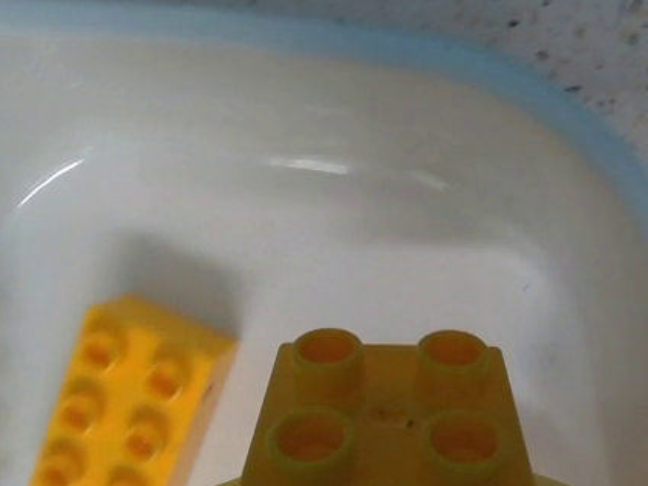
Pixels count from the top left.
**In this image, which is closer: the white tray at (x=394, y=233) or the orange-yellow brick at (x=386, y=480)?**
The orange-yellow brick

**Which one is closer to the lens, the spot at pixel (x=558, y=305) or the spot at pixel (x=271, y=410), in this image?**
The spot at pixel (x=271, y=410)

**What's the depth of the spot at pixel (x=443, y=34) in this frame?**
5.6 inches

